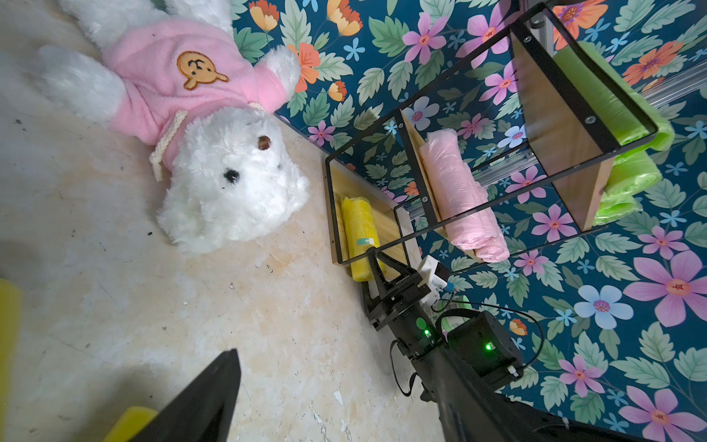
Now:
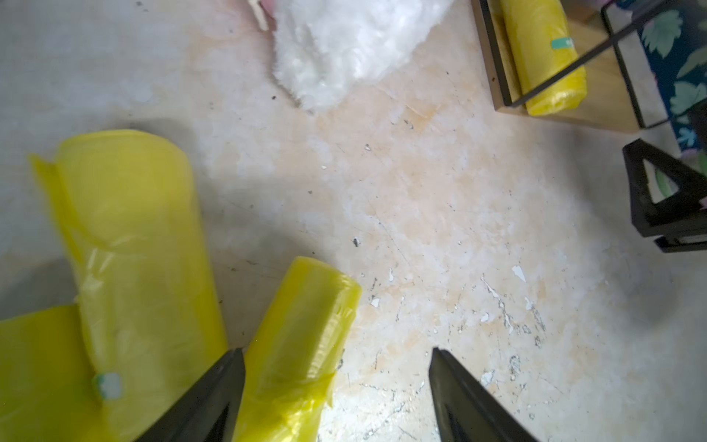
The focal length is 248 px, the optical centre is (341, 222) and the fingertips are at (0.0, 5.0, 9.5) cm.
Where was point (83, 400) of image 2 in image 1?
out of view
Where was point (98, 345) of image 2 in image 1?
out of view
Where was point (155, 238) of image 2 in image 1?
out of view
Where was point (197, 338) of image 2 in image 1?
out of view
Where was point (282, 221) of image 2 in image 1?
[122, 361]
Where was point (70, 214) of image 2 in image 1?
out of view
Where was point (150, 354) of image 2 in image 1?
out of view
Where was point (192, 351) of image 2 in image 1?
out of view
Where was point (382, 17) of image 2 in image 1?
[257, 213]
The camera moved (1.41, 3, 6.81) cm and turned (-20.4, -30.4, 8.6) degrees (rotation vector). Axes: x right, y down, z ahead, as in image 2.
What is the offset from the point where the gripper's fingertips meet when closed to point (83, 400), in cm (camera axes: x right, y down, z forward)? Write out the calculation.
In image 1: out of view, so can't triangulate
Depth: about 10.4 cm
Right of the camera: about -10.9 cm
Down from the camera: about 7.0 cm
From the fingertips = (right, down, depth) - fingertips = (-10.9, 7.0, 10.4) - (0.0, 5.0, 9.5) = (-10.9, 2.0, 0.9) cm
Between the fingers? no
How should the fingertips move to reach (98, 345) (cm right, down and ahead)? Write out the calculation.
In image 1: out of view, so can't triangulate
Depth: about 10.0 cm
Right of the camera: about -9.8 cm
Down from the camera: about 4.6 cm
From the fingertips = (right, down, depth) - fingertips = (-9.8, 4.6, 10.0) - (0.0, 5.0, 9.5) = (-9.8, -0.4, 0.5) cm
Between the fingers? no
